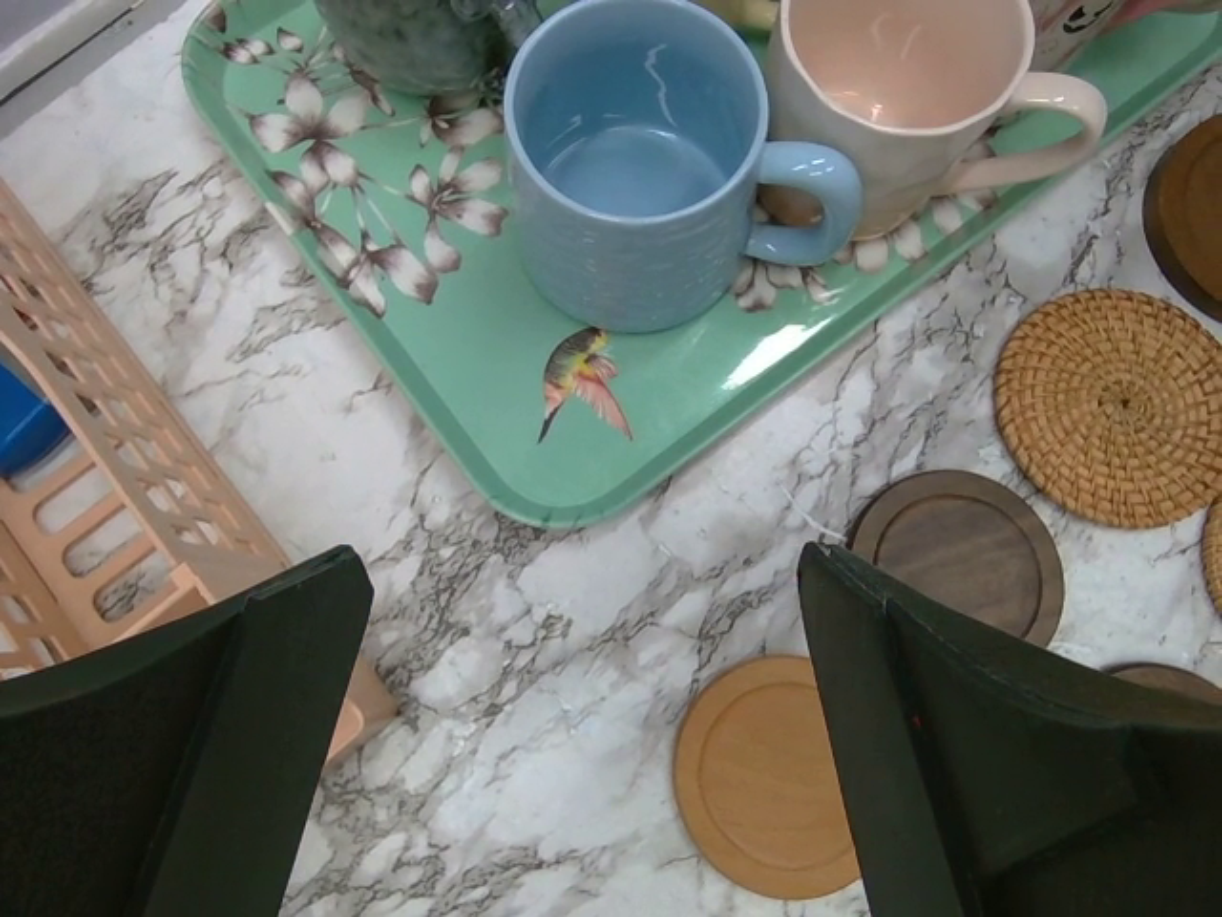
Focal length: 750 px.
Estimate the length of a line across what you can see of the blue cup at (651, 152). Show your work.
True size ≈ 9.6 cm
Edges: (515, 212), (767, 102)
Apparent size = sqrt((767 - 515)^2 + (212 - 102)^2) = 275 px
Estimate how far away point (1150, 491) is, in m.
0.313
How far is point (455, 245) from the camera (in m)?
0.336
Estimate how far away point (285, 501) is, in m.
0.317
